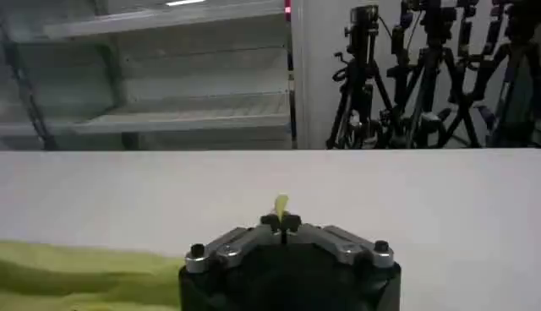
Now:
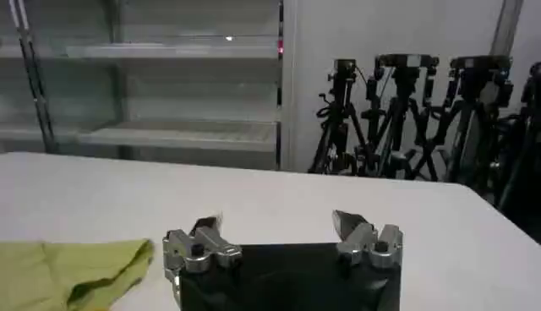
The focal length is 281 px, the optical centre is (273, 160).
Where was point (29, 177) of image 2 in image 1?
[4, 181]
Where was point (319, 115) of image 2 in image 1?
[336, 78]
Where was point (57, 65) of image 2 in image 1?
[38, 49]
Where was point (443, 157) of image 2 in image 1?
[482, 114]
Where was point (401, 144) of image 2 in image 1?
[433, 103]
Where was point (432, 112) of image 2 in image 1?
[469, 62]
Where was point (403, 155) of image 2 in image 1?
[436, 116]
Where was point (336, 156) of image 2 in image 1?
[359, 124]
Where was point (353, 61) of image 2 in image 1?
[376, 7]
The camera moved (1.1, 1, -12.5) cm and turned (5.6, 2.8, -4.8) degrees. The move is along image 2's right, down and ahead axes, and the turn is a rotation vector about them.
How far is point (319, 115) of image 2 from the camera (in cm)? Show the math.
Same point in image 1: (336, 78)
Lens distortion: small
With the camera's turn undone = (336, 78) rotated by (-5.6, -2.8, 4.8) degrees = (326, 112)
Shift in x = 326 − 319 = 7 px, too small to triangulate
Depth ≈ 133.5 cm
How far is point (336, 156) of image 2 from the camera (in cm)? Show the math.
Same point in image 1: (359, 124)
Lens distortion: small
With the camera's turn undone = (359, 124) rotated by (-5.6, -2.8, 4.8) degrees = (345, 159)
Shift in x = 345 − 336 = 9 px, too small to triangulate
Depth ≈ 114.3 cm
